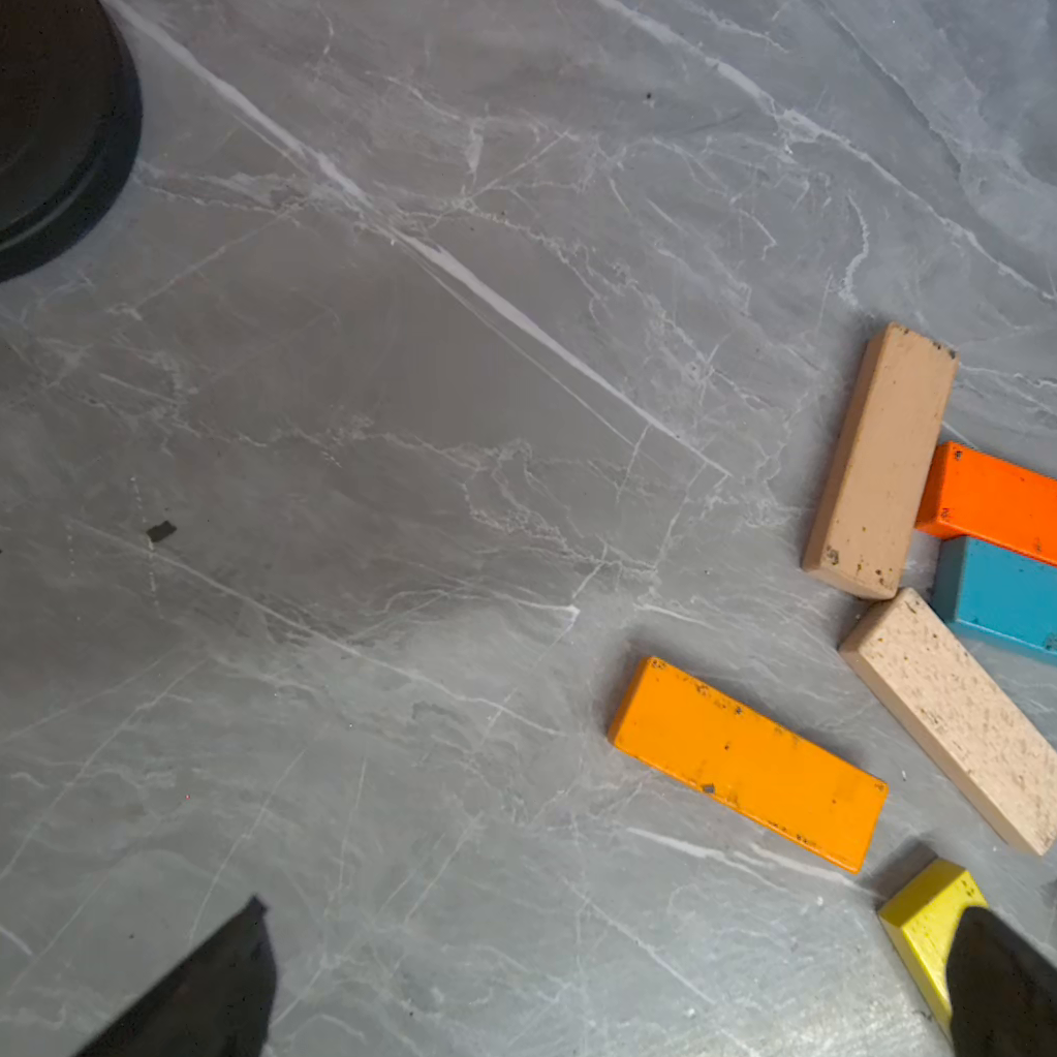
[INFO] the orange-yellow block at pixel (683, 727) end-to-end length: 8.8 centimetres
